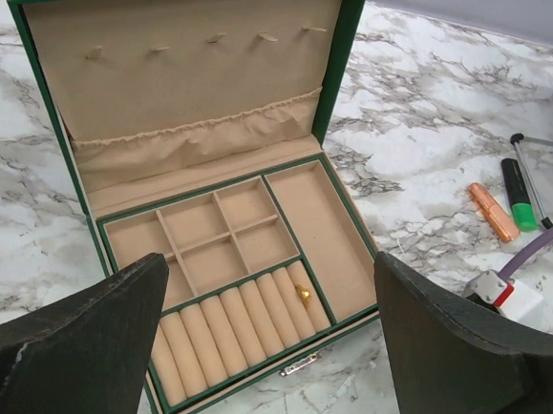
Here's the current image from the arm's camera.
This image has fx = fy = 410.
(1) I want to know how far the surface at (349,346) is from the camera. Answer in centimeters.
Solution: 39.9 centimeters.
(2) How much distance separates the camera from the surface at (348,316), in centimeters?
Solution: 36.6 centimeters.
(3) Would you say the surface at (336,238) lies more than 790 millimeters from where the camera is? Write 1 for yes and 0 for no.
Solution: 0
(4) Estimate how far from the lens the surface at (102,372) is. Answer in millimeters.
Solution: 97 millimeters.
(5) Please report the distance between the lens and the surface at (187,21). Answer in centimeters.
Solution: 26.7 centimeters.
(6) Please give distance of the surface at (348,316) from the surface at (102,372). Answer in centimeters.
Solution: 29.5 centimeters.
